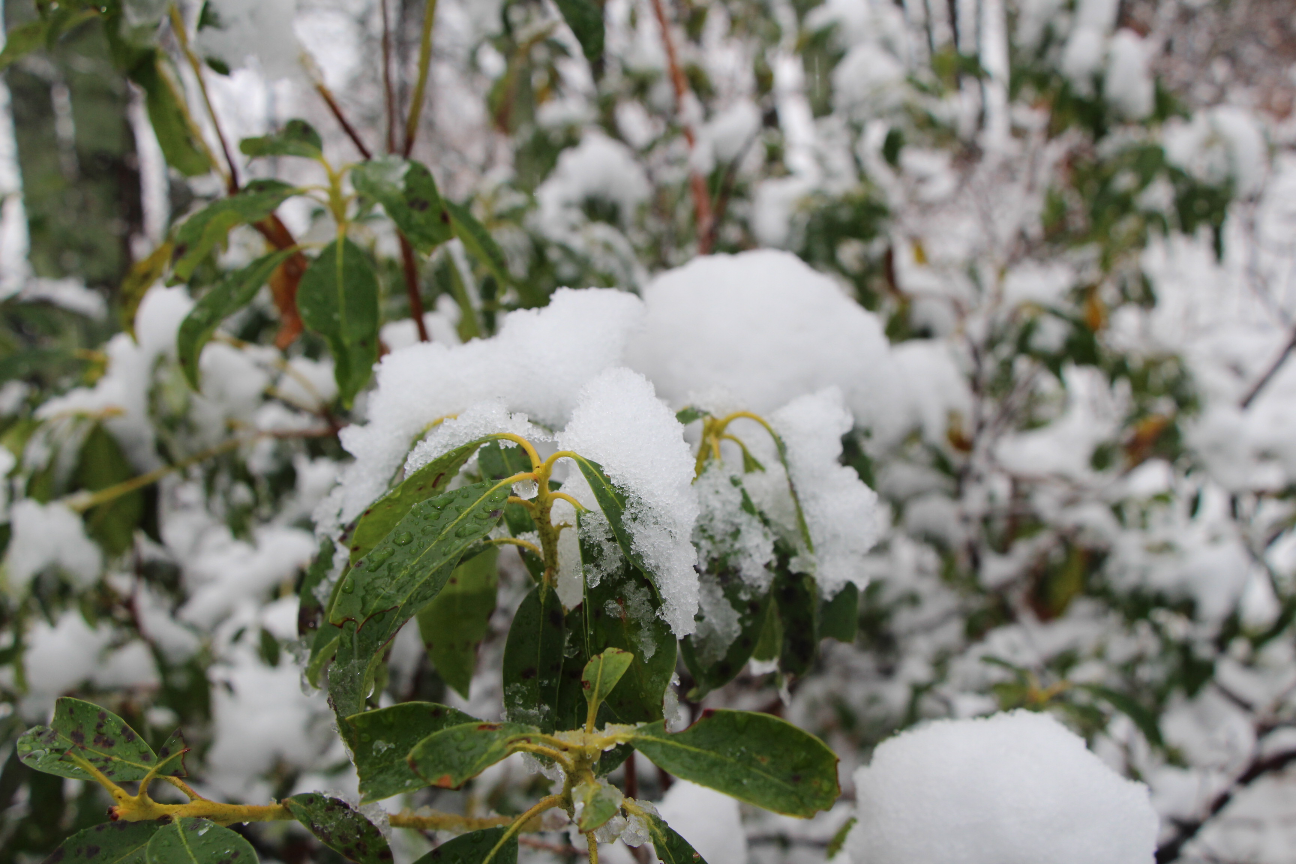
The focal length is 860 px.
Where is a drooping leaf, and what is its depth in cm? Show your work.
Location: (747, 759)
Edge pixels: (635, 733), (835, 780)
Size in pixels = sqrt((835 - 635)^2 + (780 - 733)^2) = 205 px
True size ≈ 6.0 cm
Depth = focal length * true size / size in pixels = 860 * 6.0 / 205 = 25.2 cm
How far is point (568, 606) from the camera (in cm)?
29.8
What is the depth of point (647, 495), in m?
0.277
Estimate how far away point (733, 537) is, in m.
0.330
